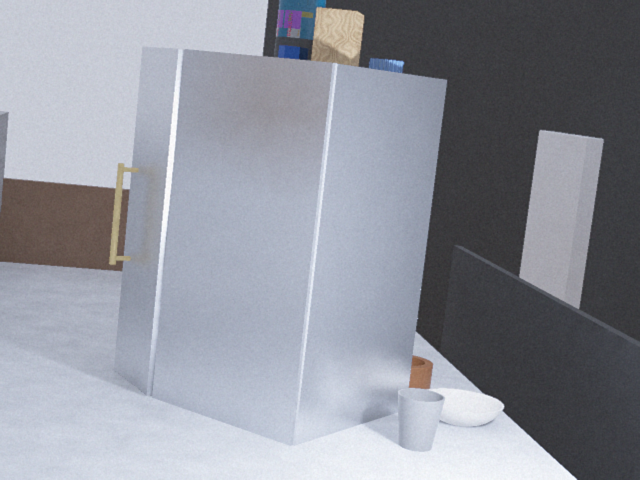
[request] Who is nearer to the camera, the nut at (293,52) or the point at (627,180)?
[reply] The nut at (293,52).
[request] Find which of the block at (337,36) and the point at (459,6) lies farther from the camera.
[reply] The point at (459,6).
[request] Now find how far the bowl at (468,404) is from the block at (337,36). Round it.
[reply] 0.7 m.
